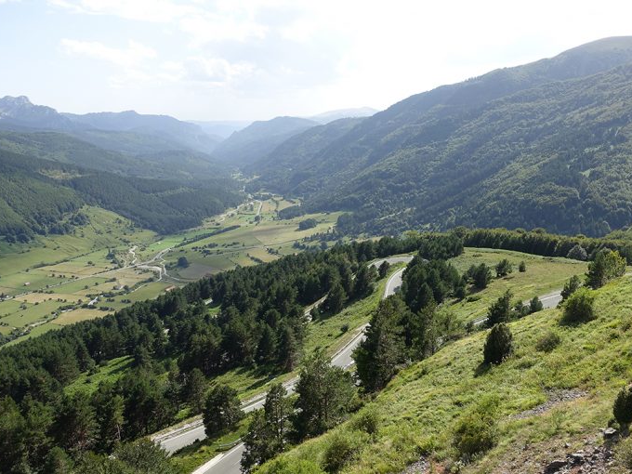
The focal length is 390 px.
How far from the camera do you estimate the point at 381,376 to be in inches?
1901

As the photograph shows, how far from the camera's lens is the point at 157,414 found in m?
75.3

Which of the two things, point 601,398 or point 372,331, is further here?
point 372,331

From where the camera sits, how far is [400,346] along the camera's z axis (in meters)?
53.4

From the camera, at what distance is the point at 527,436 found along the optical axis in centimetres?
2118

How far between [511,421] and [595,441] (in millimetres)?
6025

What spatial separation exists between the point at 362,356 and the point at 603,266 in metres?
40.5

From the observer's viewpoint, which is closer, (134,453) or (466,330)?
(134,453)

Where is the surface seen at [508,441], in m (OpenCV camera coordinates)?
(10.81, 11.48, 21.42)

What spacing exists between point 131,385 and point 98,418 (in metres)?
10.7

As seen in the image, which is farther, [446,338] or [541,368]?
[446,338]

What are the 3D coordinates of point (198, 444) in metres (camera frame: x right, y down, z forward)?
(-16.91, 30.29, 58.21)

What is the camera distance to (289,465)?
77.2ft

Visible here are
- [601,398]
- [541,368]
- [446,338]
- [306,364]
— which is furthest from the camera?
[446,338]

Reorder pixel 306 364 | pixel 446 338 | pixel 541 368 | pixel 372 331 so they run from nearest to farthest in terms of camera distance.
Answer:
pixel 541 368 → pixel 306 364 → pixel 372 331 → pixel 446 338

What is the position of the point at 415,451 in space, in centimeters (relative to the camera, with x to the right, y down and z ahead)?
(657, 1401, 2533)

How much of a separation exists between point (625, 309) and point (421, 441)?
24.2 meters

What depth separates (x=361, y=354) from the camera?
49.4m

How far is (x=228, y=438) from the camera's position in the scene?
56990 millimetres

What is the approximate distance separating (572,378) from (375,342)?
2511cm

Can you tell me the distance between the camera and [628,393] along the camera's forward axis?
59.0 feet

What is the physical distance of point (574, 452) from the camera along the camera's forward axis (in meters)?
17.7

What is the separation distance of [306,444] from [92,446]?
56.1m
